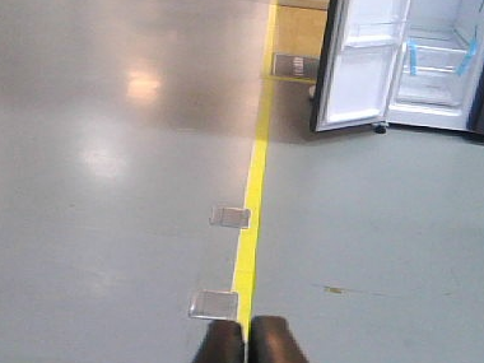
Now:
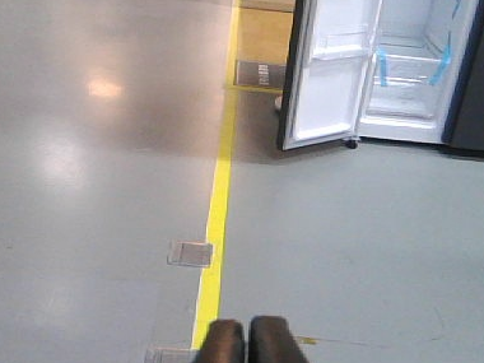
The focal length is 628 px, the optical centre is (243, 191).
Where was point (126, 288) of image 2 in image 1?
[173, 242]
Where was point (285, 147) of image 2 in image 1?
[318, 128]
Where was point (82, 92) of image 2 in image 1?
[128, 78]
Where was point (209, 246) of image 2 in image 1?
[247, 211]
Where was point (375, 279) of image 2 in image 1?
[396, 244]
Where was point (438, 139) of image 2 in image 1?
[463, 126]
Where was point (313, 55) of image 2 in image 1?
[346, 43]
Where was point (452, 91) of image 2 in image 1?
[477, 80]
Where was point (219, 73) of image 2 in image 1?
[257, 64]
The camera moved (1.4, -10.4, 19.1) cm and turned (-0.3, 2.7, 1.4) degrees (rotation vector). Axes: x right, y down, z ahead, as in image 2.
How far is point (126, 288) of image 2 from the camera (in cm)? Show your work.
Same point in image 1: (173, 242)
Lens distortion: small
With the camera's turn undone = (173, 242) rotated by (0.3, -2.7, -1.4) degrees = (144, 241)
Shift in y = 241 − 288 = -47 px
Pixels from centre = 241 − 191 = 50 px
Depth = (focal length × move down − pixels from centre × move ahead) ÷ shift = (628 × (-10.4) − 50 × 19.1) ÷ (-47) = (-6531.2 − 955) ÷ (-47) = -7486.2 ÷ (-47) = 159.3 cm
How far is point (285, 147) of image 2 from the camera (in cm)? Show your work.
Same point in image 1: (318, 128)
Lens distortion: small
With the camera's turn undone = (318, 128) rotated by (0.3, -2.7, -1.4) degrees = (287, 124)
Shift in y = 124 − 147 = -23 px
Pixels from centre = 124 − 191 = -67 px
Depth = (focal length × move down − pixels from centre × move ahead) ÷ shift = (628 × (-10.4) − (-67) × 19.1) ÷ (-23) = (-6531.2 − (-1279.7)) ÷ (-23) = -5251.5 ÷ (-23) = 228.3 cm
